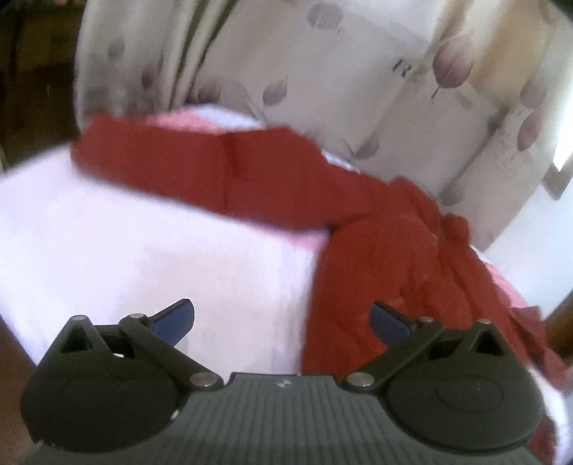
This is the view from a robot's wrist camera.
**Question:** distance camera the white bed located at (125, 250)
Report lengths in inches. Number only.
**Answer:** 7.3

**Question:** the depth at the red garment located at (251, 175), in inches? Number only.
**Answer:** 11.3

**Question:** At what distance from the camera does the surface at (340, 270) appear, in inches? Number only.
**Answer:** 10.0

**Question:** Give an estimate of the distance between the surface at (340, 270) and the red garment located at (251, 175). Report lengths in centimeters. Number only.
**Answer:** 13.9

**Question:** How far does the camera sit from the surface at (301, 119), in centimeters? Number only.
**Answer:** 59.3

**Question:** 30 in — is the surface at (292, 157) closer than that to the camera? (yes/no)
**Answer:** yes

